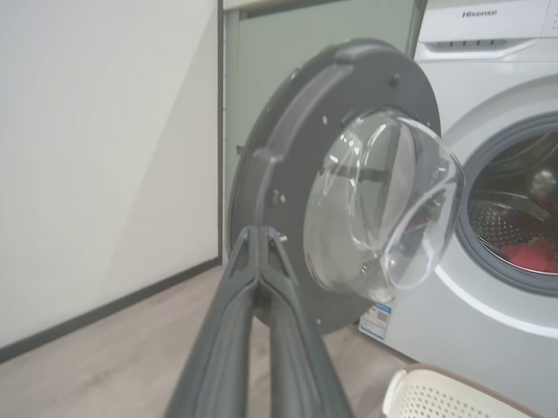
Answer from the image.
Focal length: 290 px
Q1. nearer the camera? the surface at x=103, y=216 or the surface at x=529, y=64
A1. The surface at x=529, y=64.

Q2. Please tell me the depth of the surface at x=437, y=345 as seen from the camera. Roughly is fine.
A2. 28 in.

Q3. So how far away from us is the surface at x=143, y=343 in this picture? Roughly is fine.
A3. 33 in.

